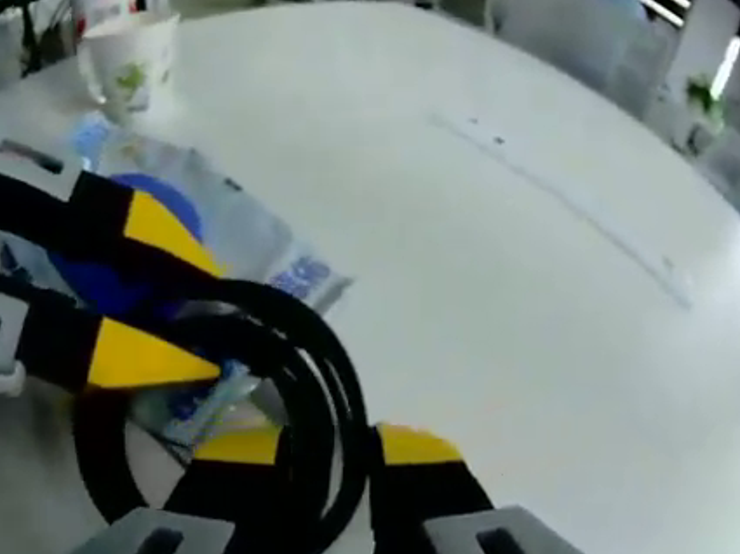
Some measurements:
Q1. From the camera, how far is point (392, 263)?
A1. The depth is 0.187m.

Q2. From where this photo was taken, how far away is point (126, 225)?
A2. It's roughly 0.100m from the lens.

Q3. Compute the depth of point (470, 117) in camera coordinates.
A3. About 0.329m.

Q4. Which is nearer to the camera, would you say: point (500, 467) or point (580, 324)?
A4. Point (500, 467) is in front.

